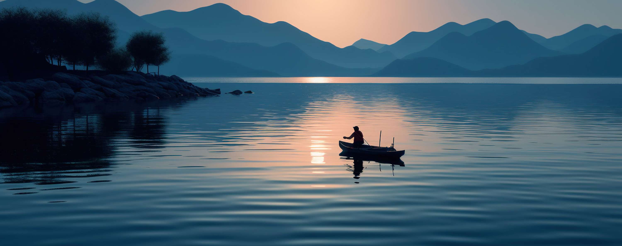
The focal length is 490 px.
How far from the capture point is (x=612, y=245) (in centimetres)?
1112

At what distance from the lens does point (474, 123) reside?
4328 cm

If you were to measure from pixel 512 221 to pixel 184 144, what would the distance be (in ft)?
66.2

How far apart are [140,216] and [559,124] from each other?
126 feet

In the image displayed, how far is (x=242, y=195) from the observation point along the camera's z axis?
15.5 meters

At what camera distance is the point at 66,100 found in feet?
236

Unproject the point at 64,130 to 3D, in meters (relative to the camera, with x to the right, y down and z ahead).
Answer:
(-17.59, 0.53, 35.00)

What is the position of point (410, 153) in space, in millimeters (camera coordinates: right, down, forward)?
(5186, 1581, 25484)

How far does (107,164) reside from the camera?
70.0 ft

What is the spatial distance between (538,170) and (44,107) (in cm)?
5595

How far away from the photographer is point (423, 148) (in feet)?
89.6

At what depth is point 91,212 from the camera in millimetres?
13398

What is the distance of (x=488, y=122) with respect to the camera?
44.5 metres

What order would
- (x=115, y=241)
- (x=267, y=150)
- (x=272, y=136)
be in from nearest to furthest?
(x=115, y=241), (x=267, y=150), (x=272, y=136)

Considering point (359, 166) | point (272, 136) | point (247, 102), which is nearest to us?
point (359, 166)

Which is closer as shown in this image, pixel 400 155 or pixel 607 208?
pixel 607 208

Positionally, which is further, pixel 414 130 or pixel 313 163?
pixel 414 130

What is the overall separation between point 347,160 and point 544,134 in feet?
59.3

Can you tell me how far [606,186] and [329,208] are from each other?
10.5 meters

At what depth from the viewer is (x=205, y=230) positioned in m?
11.7

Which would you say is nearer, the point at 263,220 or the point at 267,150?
the point at 263,220

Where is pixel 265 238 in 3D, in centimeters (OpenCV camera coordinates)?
(-104, 264, 1123)

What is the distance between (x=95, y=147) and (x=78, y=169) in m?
6.53
